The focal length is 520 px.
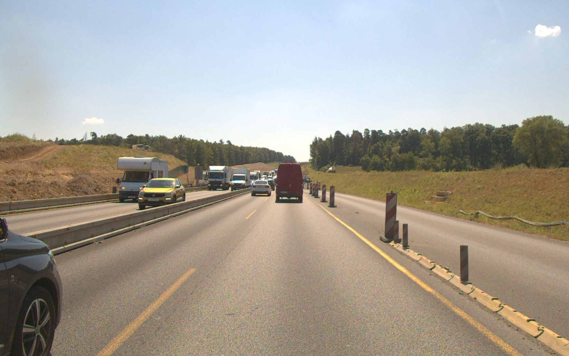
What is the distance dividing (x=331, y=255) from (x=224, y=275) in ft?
10.1

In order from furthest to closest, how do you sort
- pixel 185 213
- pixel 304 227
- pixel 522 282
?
pixel 185 213
pixel 304 227
pixel 522 282

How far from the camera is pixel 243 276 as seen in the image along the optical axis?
8.40 metres

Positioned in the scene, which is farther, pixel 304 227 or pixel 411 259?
pixel 304 227

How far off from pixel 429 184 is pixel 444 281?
39.3m

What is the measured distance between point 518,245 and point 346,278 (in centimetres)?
690

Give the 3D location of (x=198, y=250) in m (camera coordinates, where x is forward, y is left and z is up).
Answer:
(11.52, 1.88, -1.51)

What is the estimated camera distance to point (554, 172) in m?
27.4

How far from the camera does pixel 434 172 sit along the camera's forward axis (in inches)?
2198

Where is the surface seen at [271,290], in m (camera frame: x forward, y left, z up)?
(7.28, 0.18, -1.49)

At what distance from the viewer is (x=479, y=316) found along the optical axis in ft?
19.6

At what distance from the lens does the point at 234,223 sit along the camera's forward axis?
18763 millimetres

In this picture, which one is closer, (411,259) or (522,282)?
(522,282)

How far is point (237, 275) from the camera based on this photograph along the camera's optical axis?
8.61 metres

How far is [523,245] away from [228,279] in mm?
8304

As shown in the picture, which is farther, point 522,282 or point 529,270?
point 529,270

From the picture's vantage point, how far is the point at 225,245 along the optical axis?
40.5 feet

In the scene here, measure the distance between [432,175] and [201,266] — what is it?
138ft

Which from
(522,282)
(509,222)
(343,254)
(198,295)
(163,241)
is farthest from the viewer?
(509,222)

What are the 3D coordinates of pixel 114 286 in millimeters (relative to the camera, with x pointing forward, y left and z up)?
(7561, 2442, -1488)

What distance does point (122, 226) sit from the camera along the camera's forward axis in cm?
1496

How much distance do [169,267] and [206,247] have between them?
2.68 metres

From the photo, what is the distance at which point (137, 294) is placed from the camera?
23.1 feet
